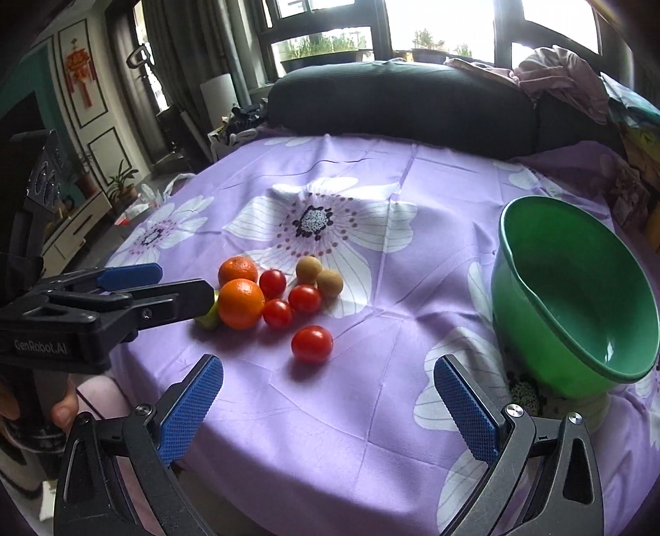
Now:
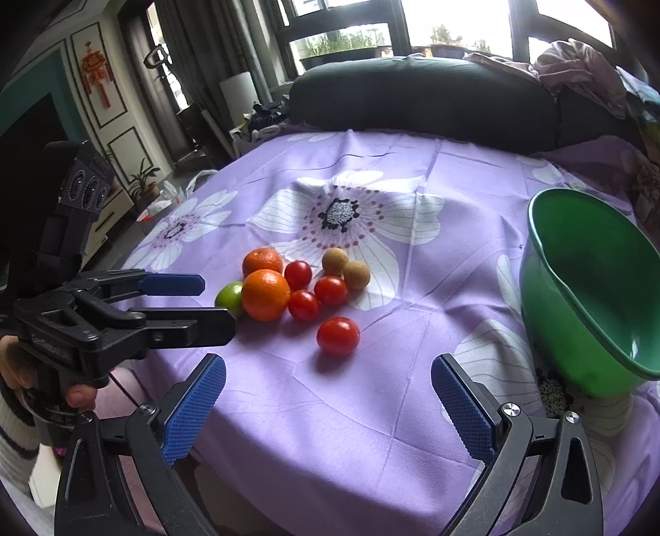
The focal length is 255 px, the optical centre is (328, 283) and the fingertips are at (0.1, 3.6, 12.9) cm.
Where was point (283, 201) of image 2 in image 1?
[258, 209]
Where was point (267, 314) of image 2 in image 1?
[242, 322]
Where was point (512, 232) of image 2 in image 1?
[486, 238]
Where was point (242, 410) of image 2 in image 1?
[222, 417]
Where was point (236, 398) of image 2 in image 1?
[215, 406]
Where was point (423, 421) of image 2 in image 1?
[396, 426]
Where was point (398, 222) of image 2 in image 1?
[371, 230]
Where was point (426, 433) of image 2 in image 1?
[399, 436]
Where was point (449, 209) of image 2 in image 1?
[422, 216]
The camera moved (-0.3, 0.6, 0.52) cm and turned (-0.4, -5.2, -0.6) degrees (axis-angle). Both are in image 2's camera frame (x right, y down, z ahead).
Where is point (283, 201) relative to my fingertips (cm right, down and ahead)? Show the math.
In image 1: (258, 209)
Lens distortion: small
Corrected for the turn = (258, 209) rotated by (0.4, 5.2, 0.6) degrees = (283, 208)
Parallax in y = 208 - 201 = 7 px, too small to triangulate
Estimated depth ≈ 32.4 cm
Right of the camera ≈ -6.1 cm
Down from the camera ≈ -10.9 cm
From the fingertips = (right, down, depth) - fingertips = (-6.1, -10.9, 32.4) - (0.1, 3.6, 12.9) = (-6.2, -14.5, 19.5) cm
Is that point where the fingertips would close? no
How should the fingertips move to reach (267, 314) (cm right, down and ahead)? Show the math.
In image 1: (242, 322)
Lens distortion: small
Corrected for the turn = (242, 322) rotated by (0.4, 5.2, 0.6) degrees = (267, 318)
Parallax in y = 318 - 314 = 4 px, too small to triangulate
Estimated depth ≈ 20.6 cm
Right of the camera ≈ -5.1 cm
Down from the camera ≈ 2.6 cm
From the fingertips = (right, down, depth) - fingertips = (-5.1, 2.6, 20.6) - (0.1, 3.6, 12.9) = (-5.2, -1.0, 7.7) cm
Is that point where the fingertips would close? no
